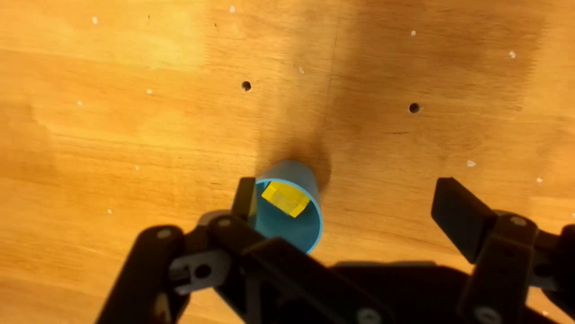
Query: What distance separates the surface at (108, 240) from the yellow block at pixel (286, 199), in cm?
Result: Around 26.1 centimetres.
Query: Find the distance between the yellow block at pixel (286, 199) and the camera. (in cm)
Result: Around 30.3 centimetres.
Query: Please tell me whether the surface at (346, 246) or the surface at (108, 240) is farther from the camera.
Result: The surface at (108, 240).
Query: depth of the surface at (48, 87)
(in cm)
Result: Around 36.7 centimetres.
